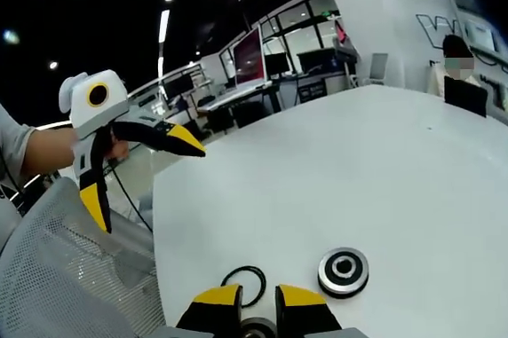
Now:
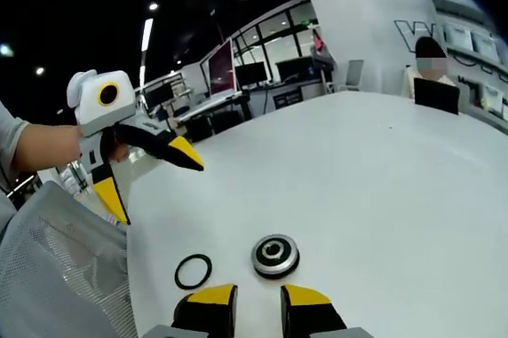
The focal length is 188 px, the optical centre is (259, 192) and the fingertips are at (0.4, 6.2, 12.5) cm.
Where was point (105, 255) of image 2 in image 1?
[123, 254]
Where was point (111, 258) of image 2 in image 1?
[130, 257]
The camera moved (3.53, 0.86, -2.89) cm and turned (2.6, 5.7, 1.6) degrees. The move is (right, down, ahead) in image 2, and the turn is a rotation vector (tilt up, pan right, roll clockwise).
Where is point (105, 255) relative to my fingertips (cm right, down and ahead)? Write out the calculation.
In image 1: (123, 254)
Lens distortion: too large to triangulate
Depth ≈ 20.5 cm
Right of the camera ≈ -23.7 cm
Down from the camera ≈ 9.7 cm
Offset = (right, down, depth) − fingertips = (-23.7, 9.7, 20.5) − (0.4, 6.2, 12.5) = (-24.1, 3.5, 8.0) cm
Would closing now pinch that exact spot? no
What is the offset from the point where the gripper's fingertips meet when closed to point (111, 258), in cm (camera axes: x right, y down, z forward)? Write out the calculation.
In image 1: (130, 257)
Lens distortion: too large to triangulate
Depth ≈ 21.1 cm
Right of the camera ≈ -22.9 cm
Down from the camera ≈ 10.3 cm
Offset = (right, down, depth) − fingertips = (-22.9, 10.3, 21.1) − (0.4, 6.2, 12.5) = (-23.3, 4.1, 8.6) cm
Would closing now pinch that exact spot? no
